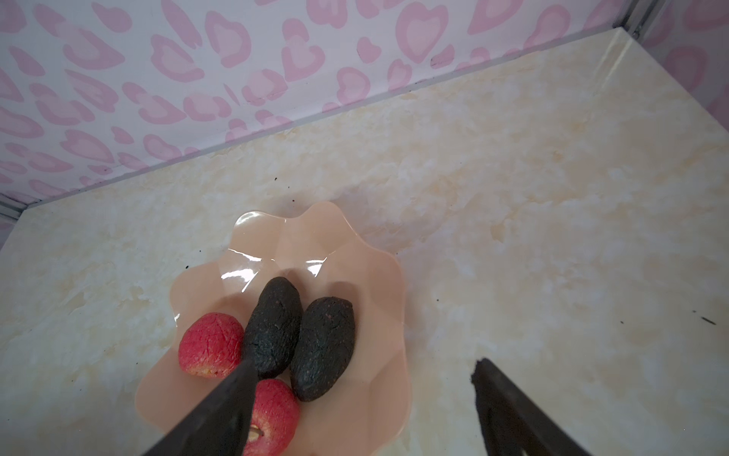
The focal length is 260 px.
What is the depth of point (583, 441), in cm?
19.3
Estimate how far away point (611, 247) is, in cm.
24.2
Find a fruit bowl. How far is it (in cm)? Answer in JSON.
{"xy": [310, 247], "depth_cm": 28.4}
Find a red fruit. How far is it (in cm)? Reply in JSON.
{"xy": [209, 355], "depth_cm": 22.5}
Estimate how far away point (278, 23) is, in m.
0.341
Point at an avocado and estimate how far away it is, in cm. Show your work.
Location: (325, 349)
Opposite edges: (298, 344), (351, 357)
Size in pixels = √((351 - 298)² + (357 - 344)²) = 55 px
Actual size ≈ 4.9 cm
Depth = focal length × actual size / size in pixels = 260 × 4.9 / 55 = 23.2 cm
